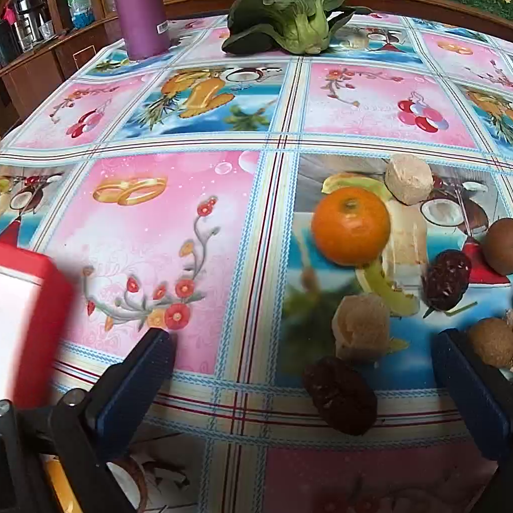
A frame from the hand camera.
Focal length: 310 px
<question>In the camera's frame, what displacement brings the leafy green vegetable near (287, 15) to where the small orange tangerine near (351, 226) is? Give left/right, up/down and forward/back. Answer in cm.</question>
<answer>3.2 centimetres to the right, 20.8 centimetres down and 11.4 centimetres back</answer>
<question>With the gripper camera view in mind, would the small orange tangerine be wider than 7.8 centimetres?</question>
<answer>No</answer>
